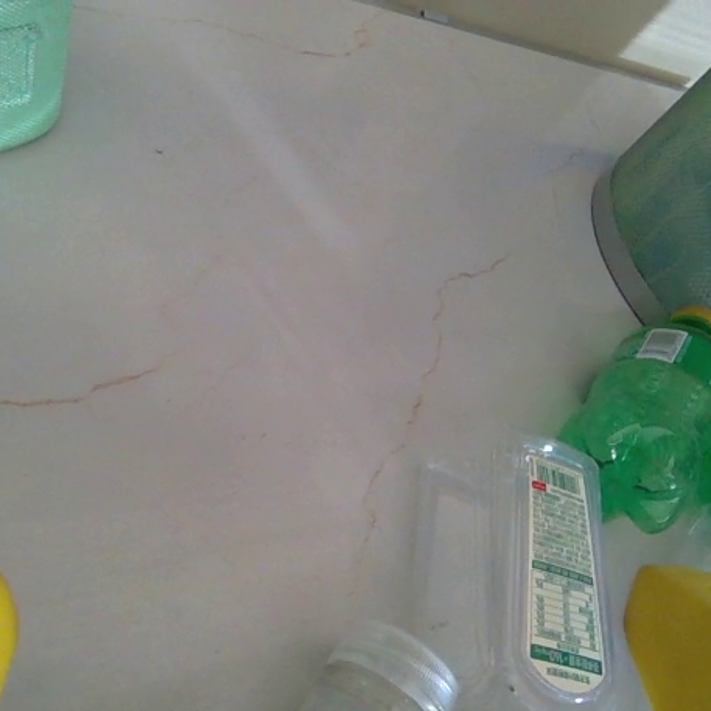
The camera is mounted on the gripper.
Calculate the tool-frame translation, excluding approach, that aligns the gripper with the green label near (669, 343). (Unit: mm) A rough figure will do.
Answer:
178 millimetres right and 47 millimetres down
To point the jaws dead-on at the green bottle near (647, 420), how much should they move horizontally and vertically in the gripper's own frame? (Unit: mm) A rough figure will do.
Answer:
147 millimetres right and 63 millimetres down
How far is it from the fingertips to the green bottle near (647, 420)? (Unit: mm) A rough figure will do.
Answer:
about 229 millimetres
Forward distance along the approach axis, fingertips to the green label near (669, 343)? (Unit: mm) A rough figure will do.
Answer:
about 214 millimetres
